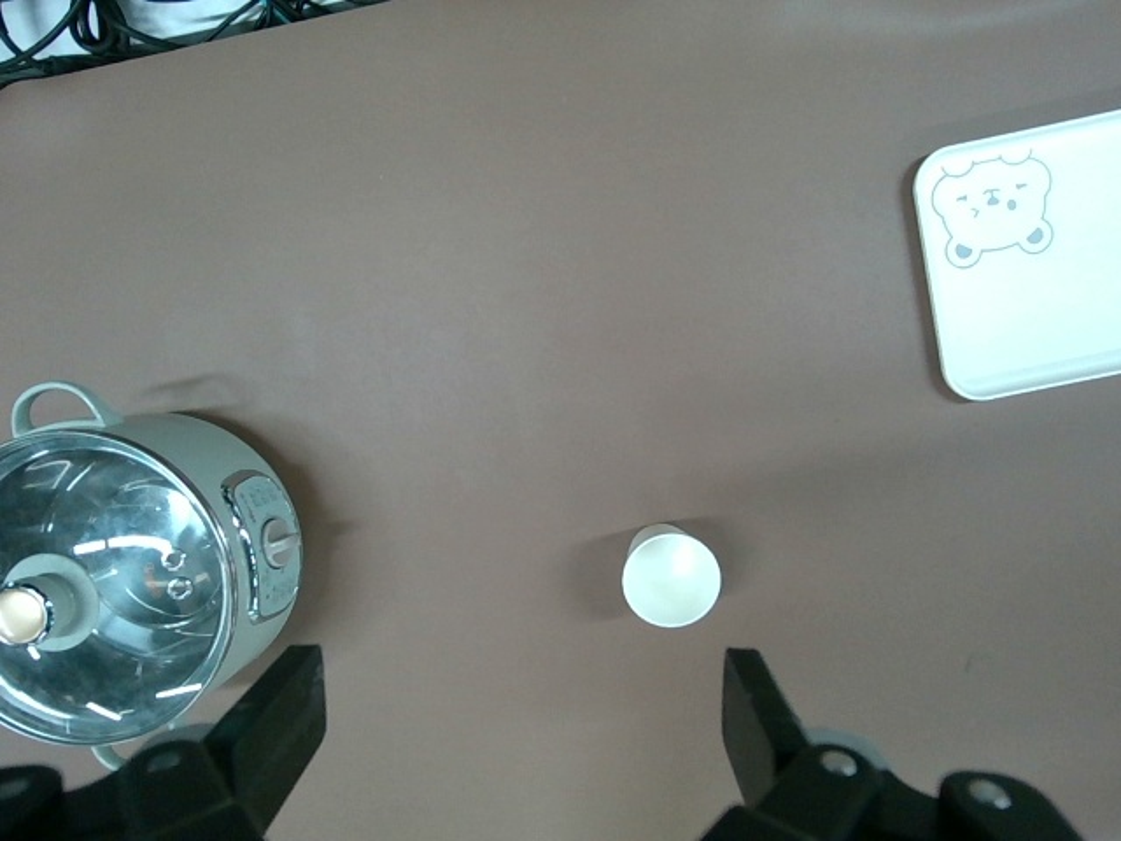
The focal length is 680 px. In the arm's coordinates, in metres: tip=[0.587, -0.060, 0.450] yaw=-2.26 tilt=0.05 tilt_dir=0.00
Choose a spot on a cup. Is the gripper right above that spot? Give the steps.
Cup: pixel (671, 573)
Where the gripper would land: (573, 473)
Error right in the image ≈ 0.078 m
Error up in the image ≈ -0.071 m
Image right, in the arm's axes = (cos(yaw), sin(yaw)) = (cos(-2.26), sin(-2.26)) = (-0.636, -0.772)
Image up, in the arm's axes = (-sin(yaw), cos(yaw)) = (0.772, -0.636)
Move = error right · image right + error up · image up = 0.078 · (-0.636, -0.772) + (-0.071) · (0.772, -0.636) = (-0.104, -0.015) m
Goal = tip + move = (0.587, -0.060) + (-0.104, -0.015) = (0.483, -0.075) m
Distance to move = √((-0.104)² + (-0.015)²) = 0.105 m
Lined up (within 0.02 m)? 0.105 ≥ 0.02, so no
